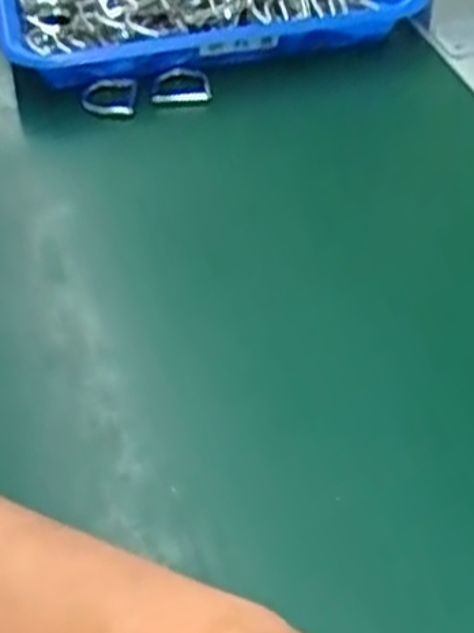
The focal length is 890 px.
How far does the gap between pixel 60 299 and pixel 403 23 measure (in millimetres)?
271

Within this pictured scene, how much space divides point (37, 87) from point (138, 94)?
0.057 m

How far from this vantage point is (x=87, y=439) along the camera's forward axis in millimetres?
372

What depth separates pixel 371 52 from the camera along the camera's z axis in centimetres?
55.7

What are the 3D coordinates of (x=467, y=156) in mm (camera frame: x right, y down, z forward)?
(135, -90, 537)

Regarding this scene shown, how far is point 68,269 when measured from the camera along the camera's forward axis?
435 mm

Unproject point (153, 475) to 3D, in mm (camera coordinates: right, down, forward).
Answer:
(-34, 64, 351)

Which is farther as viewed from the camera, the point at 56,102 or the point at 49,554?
the point at 56,102

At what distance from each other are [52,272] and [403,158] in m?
0.219

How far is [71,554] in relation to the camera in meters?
0.249

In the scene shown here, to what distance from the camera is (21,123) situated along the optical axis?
1.769 ft

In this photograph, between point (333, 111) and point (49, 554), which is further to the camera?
point (333, 111)

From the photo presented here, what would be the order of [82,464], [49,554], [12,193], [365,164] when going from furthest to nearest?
1. [365,164]
2. [12,193]
3. [82,464]
4. [49,554]

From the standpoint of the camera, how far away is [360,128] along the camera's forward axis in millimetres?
536

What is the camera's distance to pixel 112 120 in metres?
0.527

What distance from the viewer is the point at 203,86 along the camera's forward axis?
0.537 metres

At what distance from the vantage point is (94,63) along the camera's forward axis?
52.7 centimetres

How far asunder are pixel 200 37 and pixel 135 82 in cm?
4.5

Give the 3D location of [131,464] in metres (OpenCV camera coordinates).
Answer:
(-0.043, 0.060, 0.354)

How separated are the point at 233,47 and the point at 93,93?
8.5 cm

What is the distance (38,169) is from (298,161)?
0.140 m

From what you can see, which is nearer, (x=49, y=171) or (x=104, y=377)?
(x=104, y=377)

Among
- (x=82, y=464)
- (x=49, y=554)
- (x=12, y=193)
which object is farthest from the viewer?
(x=12, y=193)
